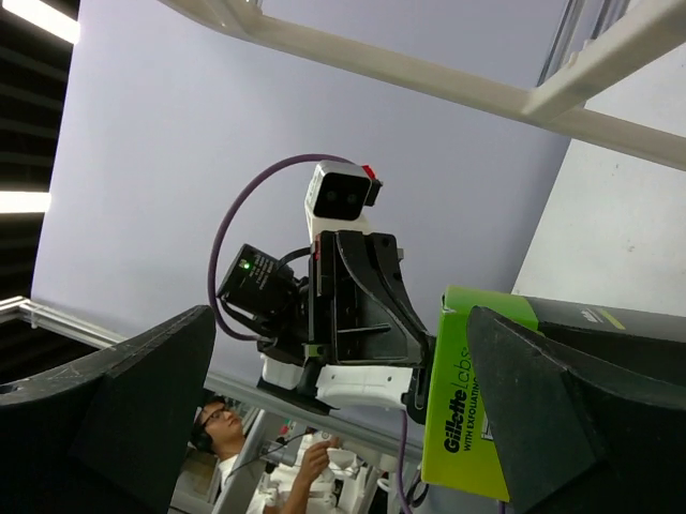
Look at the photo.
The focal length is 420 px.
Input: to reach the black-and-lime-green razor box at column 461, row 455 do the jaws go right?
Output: yes
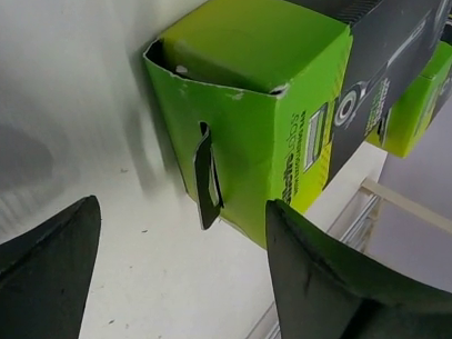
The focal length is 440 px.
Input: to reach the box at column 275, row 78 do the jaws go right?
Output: yes
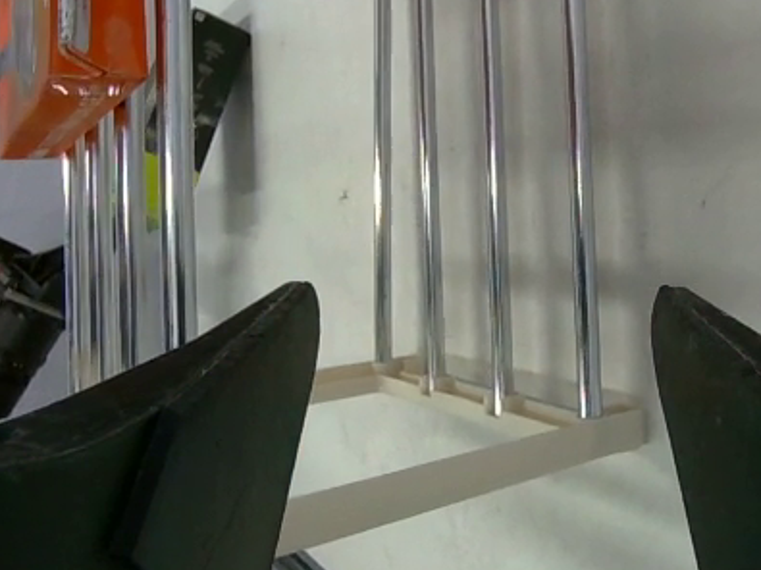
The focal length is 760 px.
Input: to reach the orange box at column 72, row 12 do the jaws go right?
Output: no
